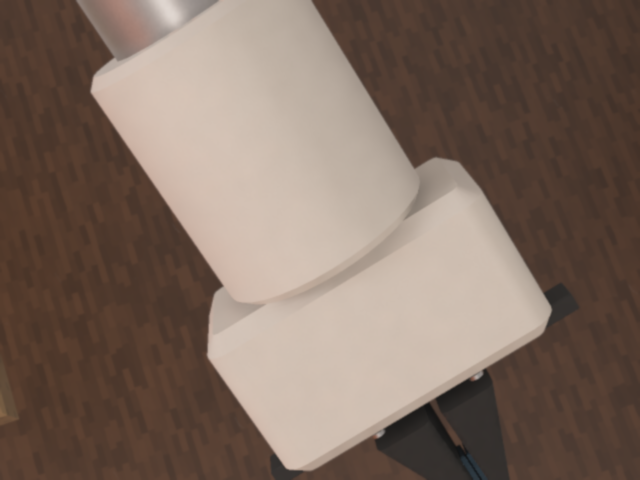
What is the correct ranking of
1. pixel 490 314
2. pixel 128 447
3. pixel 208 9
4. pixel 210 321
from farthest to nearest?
1. pixel 128 447
2. pixel 210 321
3. pixel 490 314
4. pixel 208 9

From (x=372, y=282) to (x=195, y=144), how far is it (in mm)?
64

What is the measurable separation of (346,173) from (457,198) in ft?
0.11

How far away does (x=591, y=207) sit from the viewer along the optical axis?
1.50m

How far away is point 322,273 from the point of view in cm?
32.9

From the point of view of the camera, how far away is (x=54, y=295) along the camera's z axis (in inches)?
58.26

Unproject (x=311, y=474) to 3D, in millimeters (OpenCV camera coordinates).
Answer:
(-10, 279, 1429)

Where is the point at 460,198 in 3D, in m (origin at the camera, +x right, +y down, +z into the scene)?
(0.039, -0.012, 0.337)

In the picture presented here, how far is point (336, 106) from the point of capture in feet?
1.07

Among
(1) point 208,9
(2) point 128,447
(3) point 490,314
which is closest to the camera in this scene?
(1) point 208,9

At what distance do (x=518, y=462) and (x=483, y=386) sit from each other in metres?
1.11

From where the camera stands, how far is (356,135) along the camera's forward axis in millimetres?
330

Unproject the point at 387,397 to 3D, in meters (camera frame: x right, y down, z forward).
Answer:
(0.020, 0.046, 0.350)

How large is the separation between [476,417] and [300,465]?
5.5 centimetres

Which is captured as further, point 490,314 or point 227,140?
point 490,314

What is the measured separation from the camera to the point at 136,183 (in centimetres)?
151.2

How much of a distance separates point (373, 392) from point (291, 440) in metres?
0.03

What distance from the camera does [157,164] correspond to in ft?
1.08

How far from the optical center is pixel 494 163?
4.975 feet

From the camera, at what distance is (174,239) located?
1.50 meters

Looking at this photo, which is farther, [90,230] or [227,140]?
[90,230]

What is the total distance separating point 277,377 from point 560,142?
4.033 ft
